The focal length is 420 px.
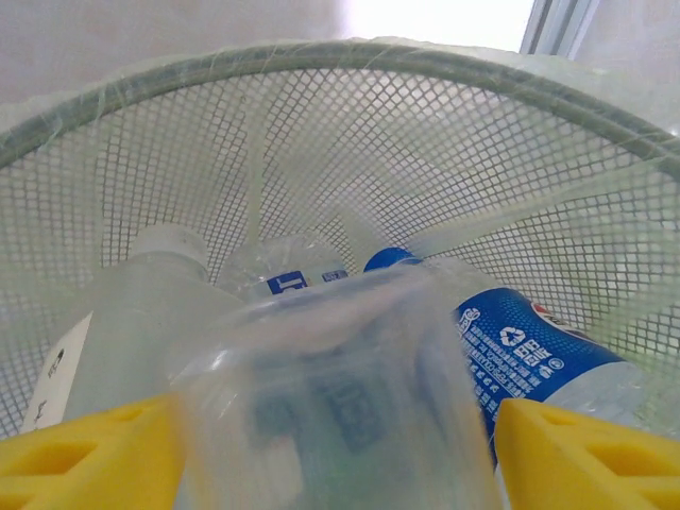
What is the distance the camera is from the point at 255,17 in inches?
13.02

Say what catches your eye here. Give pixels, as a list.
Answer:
- blue-labelled bottle (531, 356)
- blurred clear bottle (330, 394)

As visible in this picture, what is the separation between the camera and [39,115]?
0.129 m

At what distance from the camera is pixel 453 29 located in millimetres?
390

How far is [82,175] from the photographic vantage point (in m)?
0.144

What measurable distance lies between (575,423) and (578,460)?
0.016 meters

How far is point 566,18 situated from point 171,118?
40.0 centimetres

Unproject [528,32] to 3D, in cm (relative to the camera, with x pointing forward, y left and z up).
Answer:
(41.2, -18.8, 22.5)

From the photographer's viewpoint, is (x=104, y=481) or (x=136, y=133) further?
(x=136, y=133)

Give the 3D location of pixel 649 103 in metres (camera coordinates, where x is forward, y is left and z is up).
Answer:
(0.342, -0.256, 0.128)

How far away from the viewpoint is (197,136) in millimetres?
149

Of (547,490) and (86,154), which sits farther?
(86,154)

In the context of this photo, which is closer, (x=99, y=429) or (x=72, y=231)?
(x=99, y=429)

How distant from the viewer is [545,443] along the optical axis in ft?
0.240

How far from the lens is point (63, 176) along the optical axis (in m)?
0.142

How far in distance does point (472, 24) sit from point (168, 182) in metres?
0.358

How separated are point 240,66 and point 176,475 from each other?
125 millimetres

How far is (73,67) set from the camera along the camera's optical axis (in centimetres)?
32.6
